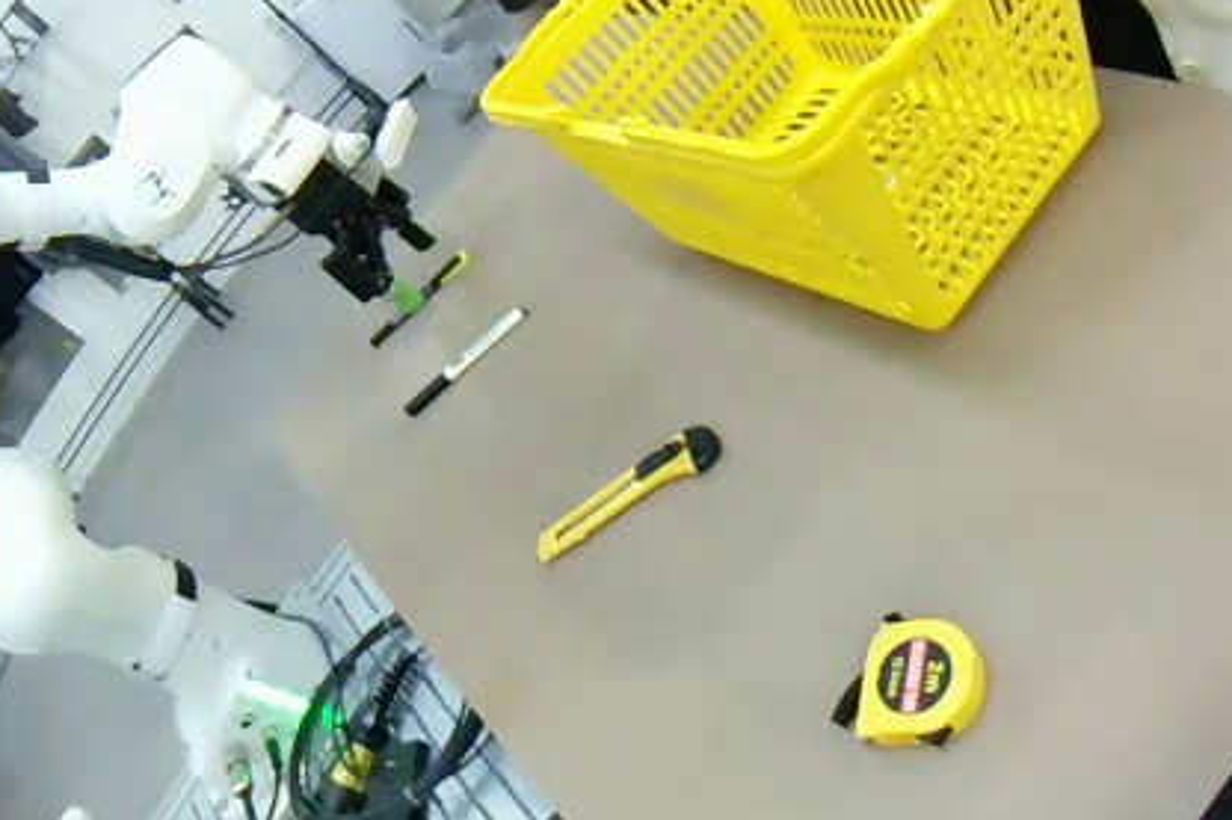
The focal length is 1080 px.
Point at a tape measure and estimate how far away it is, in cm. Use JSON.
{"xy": [913, 694], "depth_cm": 49.7}
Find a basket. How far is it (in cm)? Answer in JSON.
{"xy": [762, 4], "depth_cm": 74.8}
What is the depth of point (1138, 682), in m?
0.466
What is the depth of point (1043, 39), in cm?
54.0
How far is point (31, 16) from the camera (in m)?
3.016
